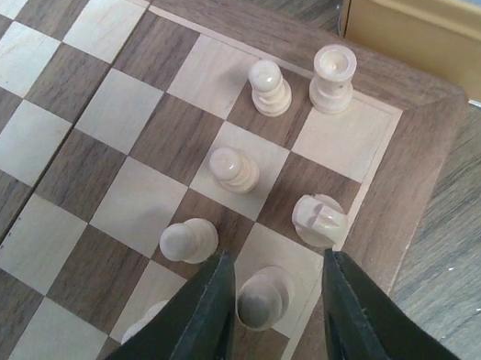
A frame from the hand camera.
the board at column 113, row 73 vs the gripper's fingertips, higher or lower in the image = higher
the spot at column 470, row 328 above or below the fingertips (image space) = below
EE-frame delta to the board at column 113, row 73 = left by 7.3 cm; up by 3.3 cm; forward by 8.4 cm
